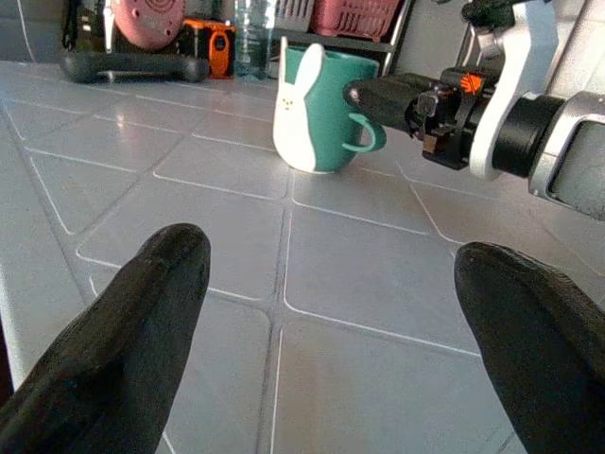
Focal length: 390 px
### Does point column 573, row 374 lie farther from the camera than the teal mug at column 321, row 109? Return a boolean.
False

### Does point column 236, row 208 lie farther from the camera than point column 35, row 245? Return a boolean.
True

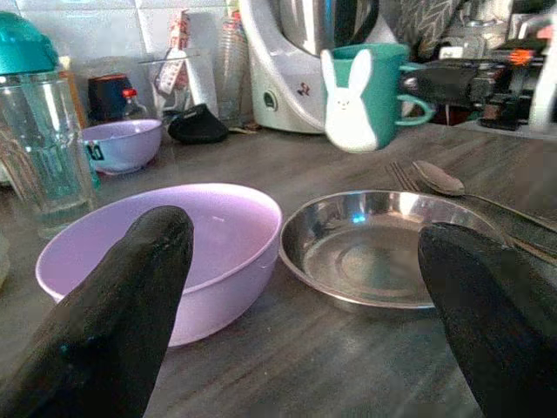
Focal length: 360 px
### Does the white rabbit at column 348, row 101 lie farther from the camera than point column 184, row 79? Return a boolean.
False

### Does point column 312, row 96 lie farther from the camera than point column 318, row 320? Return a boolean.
True

